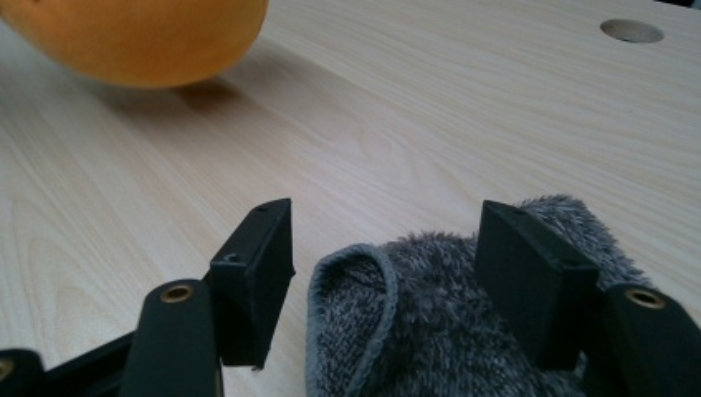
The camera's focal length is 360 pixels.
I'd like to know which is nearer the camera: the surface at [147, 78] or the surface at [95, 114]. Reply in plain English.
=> The surface at [147, 78].
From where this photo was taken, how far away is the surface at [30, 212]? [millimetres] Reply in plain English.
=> Its depth is about 201mm.
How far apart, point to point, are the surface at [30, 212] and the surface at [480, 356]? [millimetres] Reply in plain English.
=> My estimate is 242mm.
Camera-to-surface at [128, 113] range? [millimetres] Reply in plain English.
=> Its depth is about 263mm.
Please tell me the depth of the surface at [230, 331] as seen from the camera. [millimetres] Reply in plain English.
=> It's 70mm away.
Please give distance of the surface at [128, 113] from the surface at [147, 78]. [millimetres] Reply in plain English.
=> Just about 52mm.
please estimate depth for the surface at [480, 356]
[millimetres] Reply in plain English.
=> Depth: 124mm.
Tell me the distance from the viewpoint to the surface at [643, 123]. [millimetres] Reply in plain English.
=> It's roughly 235mm from the lens.
